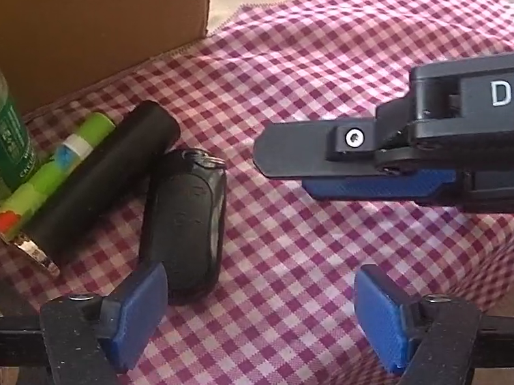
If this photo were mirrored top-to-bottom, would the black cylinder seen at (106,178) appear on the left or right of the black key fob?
left
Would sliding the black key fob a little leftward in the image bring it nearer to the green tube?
yes
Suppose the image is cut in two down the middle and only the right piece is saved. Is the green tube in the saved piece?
no
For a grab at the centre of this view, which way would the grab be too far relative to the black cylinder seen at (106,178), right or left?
right
